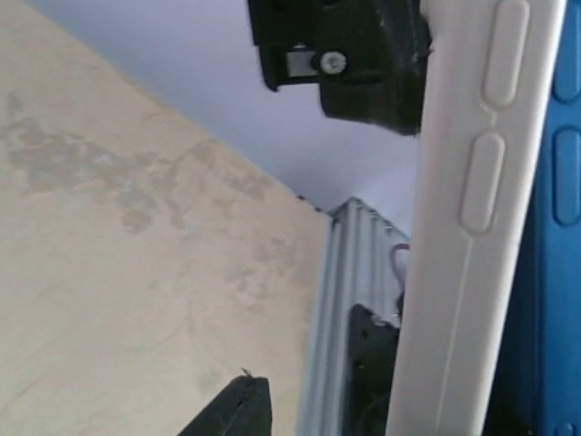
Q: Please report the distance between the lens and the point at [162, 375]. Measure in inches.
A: 17.0 inches.
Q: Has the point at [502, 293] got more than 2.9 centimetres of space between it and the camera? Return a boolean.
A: True
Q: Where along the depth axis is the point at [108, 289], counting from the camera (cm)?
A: 45.3 centimetres.
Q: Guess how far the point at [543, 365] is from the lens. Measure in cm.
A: 7.6 centimetres.
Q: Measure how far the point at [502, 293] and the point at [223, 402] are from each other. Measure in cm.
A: 4.3 centimetres.
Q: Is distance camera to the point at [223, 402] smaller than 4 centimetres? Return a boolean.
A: False
